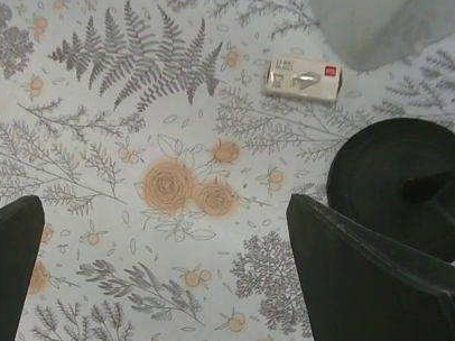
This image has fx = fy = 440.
Prompt: how much left or right till im lined up with the small cream-white box at (x=294, y=77)
Response: Right by 0.100 metres.

Prompt: Along the gripper's pointing direction, how far is the fingertip plane from the small cream-white box at (x=294, y=77)?
Response: 0.185 metres.

